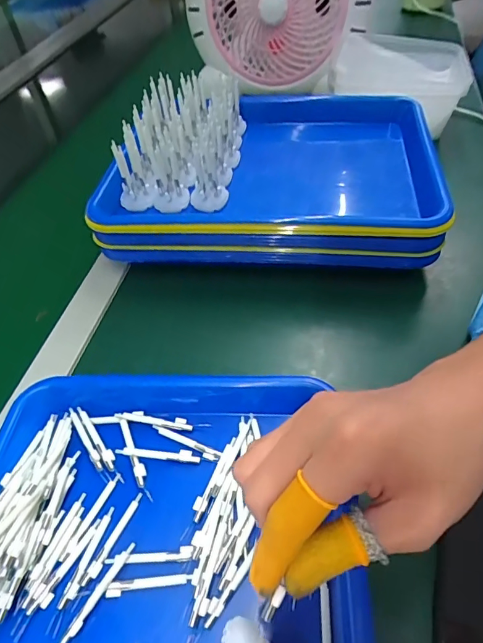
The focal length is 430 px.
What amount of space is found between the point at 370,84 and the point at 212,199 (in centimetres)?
23.7

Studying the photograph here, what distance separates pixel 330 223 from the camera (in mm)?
362

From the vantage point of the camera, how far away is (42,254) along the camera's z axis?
718mm

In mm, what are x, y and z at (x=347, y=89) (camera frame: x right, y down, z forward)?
(120, -264, 493)

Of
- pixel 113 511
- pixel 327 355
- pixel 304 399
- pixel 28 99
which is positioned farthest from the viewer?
pixel 28 99

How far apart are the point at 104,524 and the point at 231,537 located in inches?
3.35

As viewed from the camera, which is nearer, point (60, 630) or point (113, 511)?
point (60, 630)

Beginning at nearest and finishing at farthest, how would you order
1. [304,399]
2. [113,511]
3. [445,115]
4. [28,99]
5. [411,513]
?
1. [411,513]
2. [113,511]
3. [304,399]
4. [445,115]
5. [28,99]

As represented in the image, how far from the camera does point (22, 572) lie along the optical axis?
0.849 ft

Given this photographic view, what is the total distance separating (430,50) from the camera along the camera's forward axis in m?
0.507

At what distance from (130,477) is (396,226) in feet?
0.924

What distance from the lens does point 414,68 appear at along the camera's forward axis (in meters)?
0.508

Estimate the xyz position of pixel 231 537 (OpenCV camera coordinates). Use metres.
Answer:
(-0.006, 0.132, 0.265)

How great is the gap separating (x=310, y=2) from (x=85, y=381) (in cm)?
50.3

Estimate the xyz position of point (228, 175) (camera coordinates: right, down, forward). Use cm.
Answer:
(-1.3, -15.3, 45.4)

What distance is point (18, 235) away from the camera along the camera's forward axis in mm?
699

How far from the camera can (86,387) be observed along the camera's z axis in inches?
13.28

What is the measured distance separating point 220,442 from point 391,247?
0.217m

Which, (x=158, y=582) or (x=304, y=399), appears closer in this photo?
(x=158, y=582)

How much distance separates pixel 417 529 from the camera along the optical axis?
0.608ft

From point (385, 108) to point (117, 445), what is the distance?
1.479 feet

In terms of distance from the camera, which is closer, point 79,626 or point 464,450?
point 464,450

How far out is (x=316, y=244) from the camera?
0.380m
